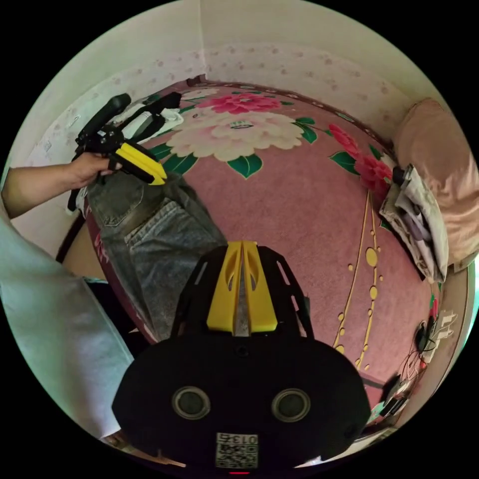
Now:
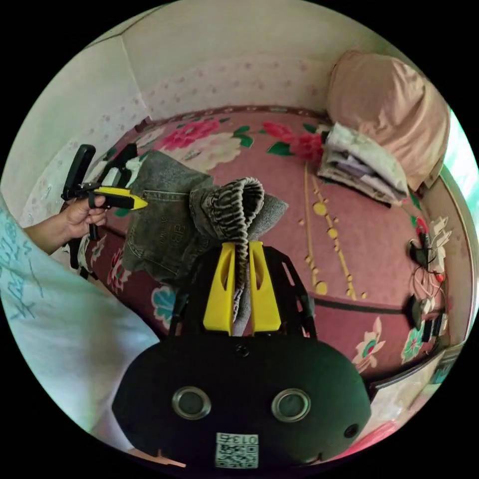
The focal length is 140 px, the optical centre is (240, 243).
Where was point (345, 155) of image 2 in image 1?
[416, 210]
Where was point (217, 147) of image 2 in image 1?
[273, 128]
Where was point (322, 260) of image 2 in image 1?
[353, 321]
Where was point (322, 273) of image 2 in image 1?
[346, 336]
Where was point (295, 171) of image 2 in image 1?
[357, 196]
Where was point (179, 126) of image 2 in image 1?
[235, 93]
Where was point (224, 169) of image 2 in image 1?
[277, 156]
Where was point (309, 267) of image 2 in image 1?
[339, 326]
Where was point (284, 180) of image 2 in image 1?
[345, 202]
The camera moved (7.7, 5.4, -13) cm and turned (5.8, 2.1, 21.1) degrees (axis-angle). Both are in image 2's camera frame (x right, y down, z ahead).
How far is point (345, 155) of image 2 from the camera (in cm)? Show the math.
In image 1: (416, 210)
Lens distortion: too large to triangulate
Depth by eye ≈ 37.1 cm
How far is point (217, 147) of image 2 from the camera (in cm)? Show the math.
In image 1: (273, 128)
Lens distortion: too large to triangulate
Depth by eye ≈ 68.8 cm
